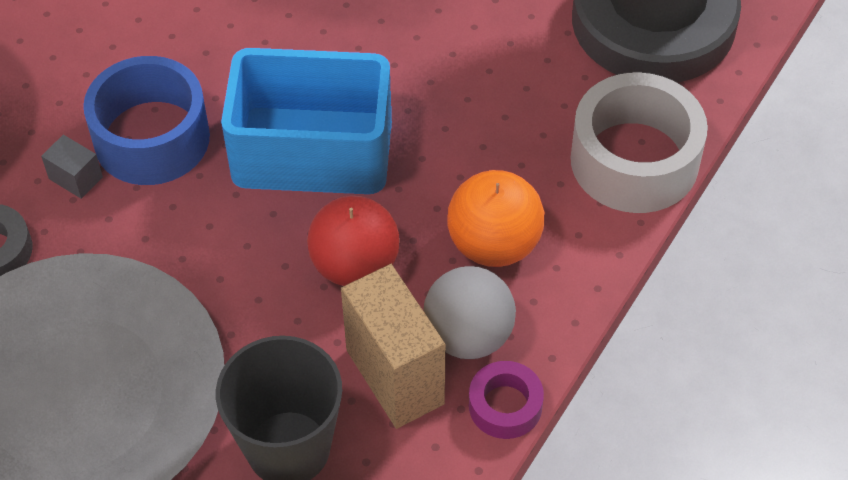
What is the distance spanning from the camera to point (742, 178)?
92.26 inches

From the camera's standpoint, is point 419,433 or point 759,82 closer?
point 419,433

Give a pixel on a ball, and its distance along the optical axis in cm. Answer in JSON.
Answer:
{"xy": [471, 311], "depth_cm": 111.1}

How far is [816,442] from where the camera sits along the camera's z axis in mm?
2100

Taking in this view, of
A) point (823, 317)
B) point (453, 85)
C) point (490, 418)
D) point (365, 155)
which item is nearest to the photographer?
point (490, 418)

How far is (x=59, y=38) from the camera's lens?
1337 millimetres

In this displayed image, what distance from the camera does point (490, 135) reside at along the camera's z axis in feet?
4.191

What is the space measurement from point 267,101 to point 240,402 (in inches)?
11.60

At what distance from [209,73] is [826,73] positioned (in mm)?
1399

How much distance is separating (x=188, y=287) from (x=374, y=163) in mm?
169

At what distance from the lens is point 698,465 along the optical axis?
2.082m

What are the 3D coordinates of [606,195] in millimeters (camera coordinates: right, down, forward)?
(141, -34, 1227)

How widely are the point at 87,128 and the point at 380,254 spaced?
0.289m

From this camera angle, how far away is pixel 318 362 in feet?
3.531

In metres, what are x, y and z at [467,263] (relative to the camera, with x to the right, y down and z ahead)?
(0.033, 0.018, 1.208)

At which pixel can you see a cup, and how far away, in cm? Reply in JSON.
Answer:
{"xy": [281, 405], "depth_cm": 112.6}

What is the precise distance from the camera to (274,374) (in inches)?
43.27

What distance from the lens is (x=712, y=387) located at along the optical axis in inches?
84.54

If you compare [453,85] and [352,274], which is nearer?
[352,274]
